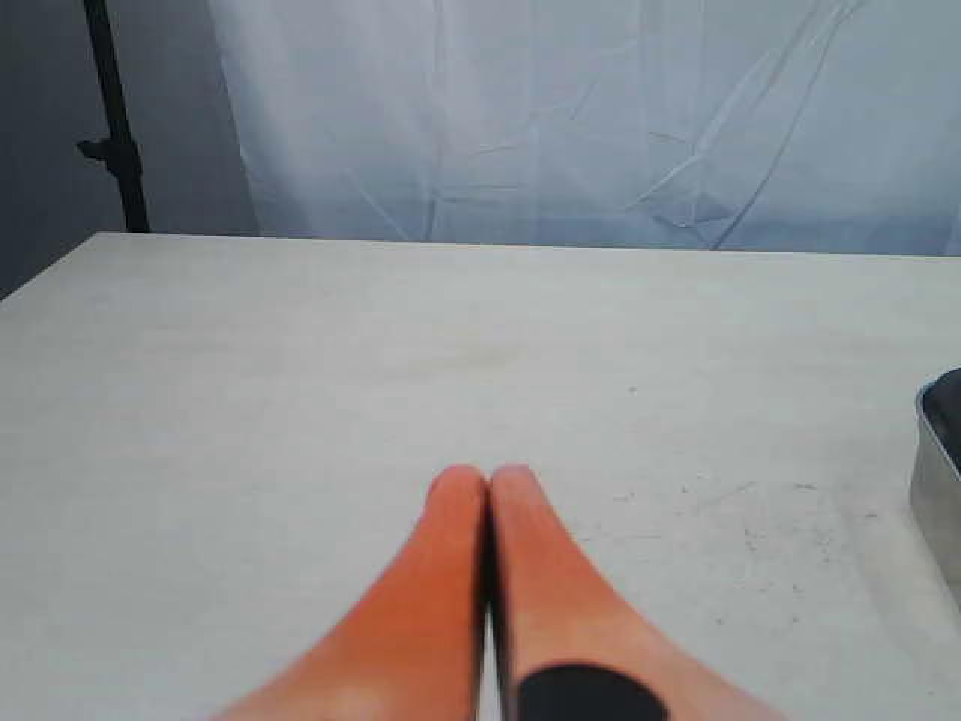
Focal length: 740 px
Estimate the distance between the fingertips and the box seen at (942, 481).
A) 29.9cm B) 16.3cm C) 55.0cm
A)
